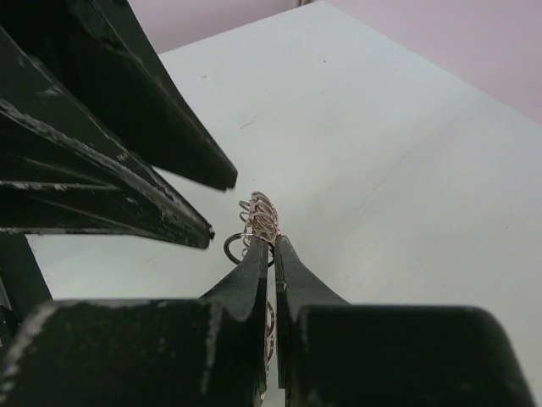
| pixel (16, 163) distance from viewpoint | 9.4 cm |
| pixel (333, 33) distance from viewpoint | 65.5 cm |
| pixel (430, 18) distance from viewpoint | 58.2 cm |
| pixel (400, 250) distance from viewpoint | 38.3 cm |
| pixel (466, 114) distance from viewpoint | 52.7 cm |
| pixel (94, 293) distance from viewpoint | 33.7 cm |
